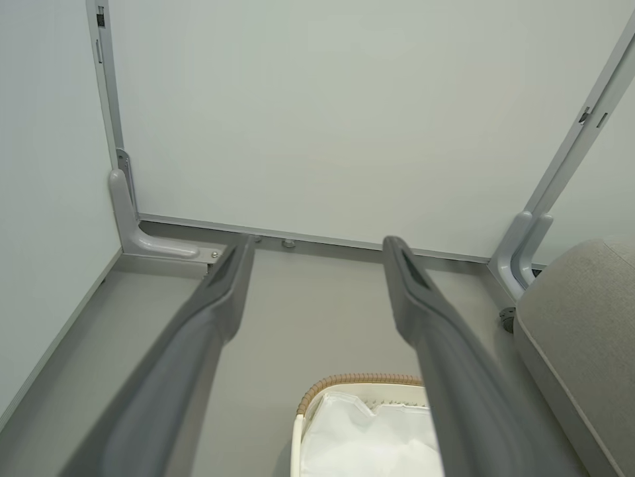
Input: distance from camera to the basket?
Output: 44cm.
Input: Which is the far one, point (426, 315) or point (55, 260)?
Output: Point (55, 260).
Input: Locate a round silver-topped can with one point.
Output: I'd need a view that shows the round silver-topped can, and this one doesn't.
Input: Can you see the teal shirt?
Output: No.
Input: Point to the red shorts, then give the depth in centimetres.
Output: I can't tell, because I don't see any red shorts.
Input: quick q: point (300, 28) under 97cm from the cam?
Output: Yes.
